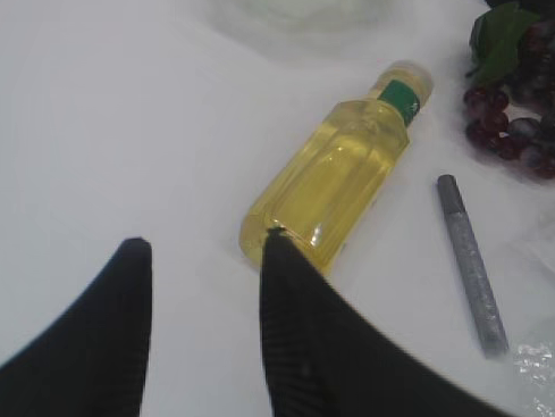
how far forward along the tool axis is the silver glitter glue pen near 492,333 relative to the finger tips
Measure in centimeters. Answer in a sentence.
The remaining forward travel before the fingers are even with the silver glitter glue pen near 492,333 is 18.3 centimeters.
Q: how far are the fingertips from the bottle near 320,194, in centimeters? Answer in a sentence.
Measured at the fingertips, my distance to the bottle near 320,194 is 24.8 centimeters.
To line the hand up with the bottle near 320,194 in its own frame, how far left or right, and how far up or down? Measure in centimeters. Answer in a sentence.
Aligning the claw with the bottle near 320,194 in the gripper's frame takes 7.6 centimeters to the right and 9.3 centimeters down.
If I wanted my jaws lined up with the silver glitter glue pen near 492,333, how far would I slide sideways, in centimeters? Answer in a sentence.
The left-right offset of the silver glitter glue pen near 492,333 with respect to the end effector is 18.1 centimeters to the right.
